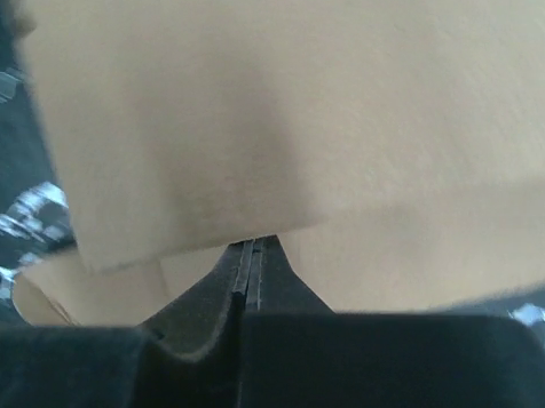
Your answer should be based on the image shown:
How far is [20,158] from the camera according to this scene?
0.605 ft

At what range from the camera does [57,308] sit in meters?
0.196

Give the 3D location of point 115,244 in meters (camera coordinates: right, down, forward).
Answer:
(-0.060, 0.015, 0.190)

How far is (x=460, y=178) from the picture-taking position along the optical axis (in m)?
0.186

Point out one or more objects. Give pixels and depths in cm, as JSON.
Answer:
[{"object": "cardboard", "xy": [391, 76], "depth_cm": 17.6}]

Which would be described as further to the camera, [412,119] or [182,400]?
[412,119]

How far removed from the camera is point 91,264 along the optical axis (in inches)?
7.54

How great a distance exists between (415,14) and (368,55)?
0.071ft

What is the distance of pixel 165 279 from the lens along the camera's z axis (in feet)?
0.633

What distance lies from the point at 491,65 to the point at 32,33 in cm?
16.4

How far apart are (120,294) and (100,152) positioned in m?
0.055

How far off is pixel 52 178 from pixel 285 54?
0.323 feet

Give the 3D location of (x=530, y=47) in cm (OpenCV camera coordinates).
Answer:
(9.4, -5.7, 17.5)

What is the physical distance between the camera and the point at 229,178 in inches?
7.23

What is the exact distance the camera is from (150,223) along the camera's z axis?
0.188m

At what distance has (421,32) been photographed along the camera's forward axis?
17.3 cm
